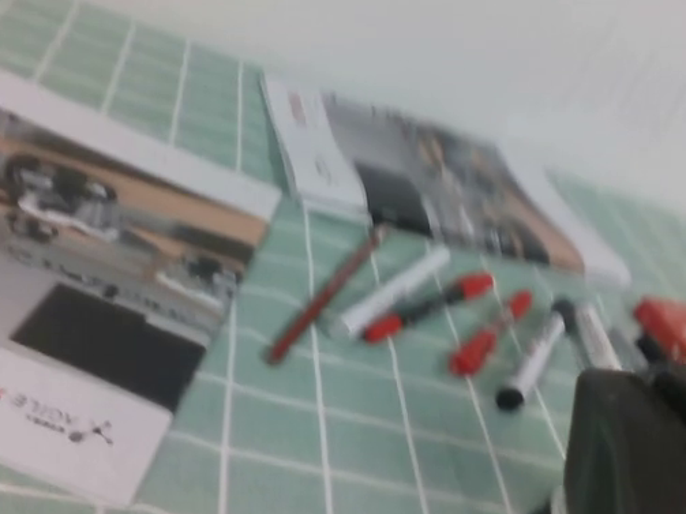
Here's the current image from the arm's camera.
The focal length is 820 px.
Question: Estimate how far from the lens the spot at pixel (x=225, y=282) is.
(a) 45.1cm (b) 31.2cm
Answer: (a)

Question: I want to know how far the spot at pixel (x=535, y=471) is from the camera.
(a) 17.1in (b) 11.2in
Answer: (a)

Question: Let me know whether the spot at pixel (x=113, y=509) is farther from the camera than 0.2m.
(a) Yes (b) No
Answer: (a)

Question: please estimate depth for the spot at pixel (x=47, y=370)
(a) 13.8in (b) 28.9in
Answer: (a)

